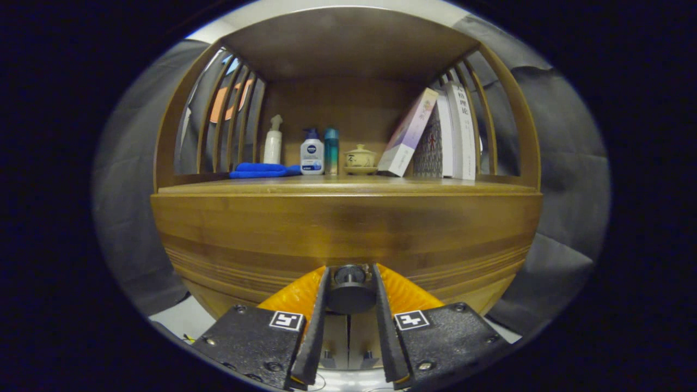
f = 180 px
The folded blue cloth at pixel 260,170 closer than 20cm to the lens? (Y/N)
N.

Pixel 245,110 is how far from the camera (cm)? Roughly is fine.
32cm.

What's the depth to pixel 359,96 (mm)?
438mm.

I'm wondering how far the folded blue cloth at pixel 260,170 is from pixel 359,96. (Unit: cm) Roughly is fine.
37cm.

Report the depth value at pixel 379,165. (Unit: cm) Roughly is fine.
42cm.

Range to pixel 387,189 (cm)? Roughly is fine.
13cm.

